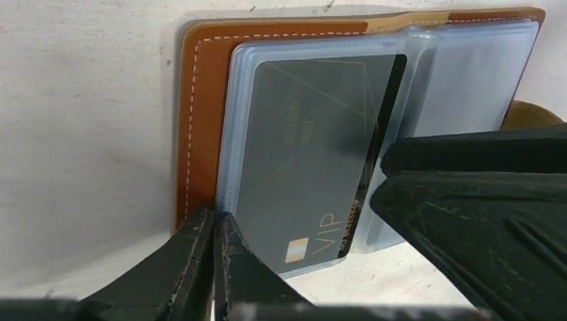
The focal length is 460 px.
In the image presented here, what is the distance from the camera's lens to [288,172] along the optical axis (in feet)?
0.506

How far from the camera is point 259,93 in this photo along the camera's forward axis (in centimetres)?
13.4

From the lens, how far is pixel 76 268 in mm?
136

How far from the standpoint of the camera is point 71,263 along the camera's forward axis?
0.441 ft

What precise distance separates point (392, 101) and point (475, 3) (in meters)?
0.051

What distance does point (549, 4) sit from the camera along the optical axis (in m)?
0.205

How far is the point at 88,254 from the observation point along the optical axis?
136 mm

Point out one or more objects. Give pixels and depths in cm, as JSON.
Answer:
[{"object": "card holder", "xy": [201, 108], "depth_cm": 12.9}]

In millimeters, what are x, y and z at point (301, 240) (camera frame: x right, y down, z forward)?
(6, 30, 175)

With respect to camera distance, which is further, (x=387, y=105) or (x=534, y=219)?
(x=387, y=105)

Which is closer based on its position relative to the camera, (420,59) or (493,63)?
(420,59)

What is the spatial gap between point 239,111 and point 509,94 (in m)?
0.129

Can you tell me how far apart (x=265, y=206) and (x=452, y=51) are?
8.5 cm

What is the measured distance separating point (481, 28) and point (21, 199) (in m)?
0.164

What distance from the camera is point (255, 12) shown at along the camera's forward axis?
0.421 feet

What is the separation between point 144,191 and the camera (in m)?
0.137

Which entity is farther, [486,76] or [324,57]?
[486,76]

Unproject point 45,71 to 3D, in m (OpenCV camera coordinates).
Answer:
(-0.057, -0.021, 0.104)
